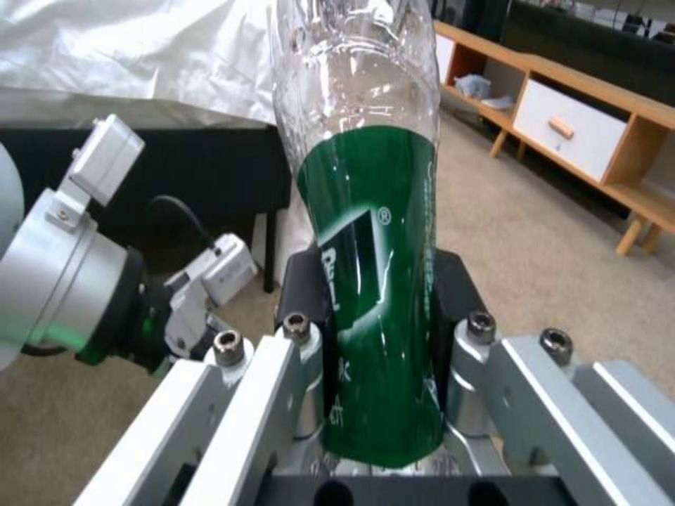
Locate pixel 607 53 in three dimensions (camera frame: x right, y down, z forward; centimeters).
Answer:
(122.4, -68.7, 155.5)

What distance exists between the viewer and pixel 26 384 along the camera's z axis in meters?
0.613

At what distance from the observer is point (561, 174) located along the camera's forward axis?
1809 millimetres

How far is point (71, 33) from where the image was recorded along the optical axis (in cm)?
47.4

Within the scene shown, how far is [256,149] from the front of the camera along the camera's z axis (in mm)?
673

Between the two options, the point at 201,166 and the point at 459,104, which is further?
the point at 459,104

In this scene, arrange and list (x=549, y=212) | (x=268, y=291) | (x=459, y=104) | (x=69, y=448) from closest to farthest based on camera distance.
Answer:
1. (x=69, y=448)
2. (x=268, y=291)
3. (x=549, y=212)
4. (x=459, y=104)

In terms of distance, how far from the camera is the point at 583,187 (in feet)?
5.631

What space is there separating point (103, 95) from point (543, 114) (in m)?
1.669

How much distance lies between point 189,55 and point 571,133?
1519 millimetres

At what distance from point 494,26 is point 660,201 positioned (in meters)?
1.342

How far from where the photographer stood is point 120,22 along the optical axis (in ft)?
1.612

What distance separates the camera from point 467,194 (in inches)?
57.60

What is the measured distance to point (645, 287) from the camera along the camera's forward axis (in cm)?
119.5

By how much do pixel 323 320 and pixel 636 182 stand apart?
1.869 metres

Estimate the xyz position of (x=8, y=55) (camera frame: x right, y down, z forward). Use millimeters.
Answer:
(-443, -200, 457)

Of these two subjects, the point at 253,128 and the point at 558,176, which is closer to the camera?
the point at 253,128

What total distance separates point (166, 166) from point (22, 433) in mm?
403

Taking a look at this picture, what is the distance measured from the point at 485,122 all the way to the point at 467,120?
0.129 m

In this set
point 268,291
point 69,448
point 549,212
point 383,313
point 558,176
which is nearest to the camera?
point 383,313

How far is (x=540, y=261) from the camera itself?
1.194m

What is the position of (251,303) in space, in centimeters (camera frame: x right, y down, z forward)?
(-21.5, 9.2, 84.0)

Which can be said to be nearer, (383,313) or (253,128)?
(383,313)
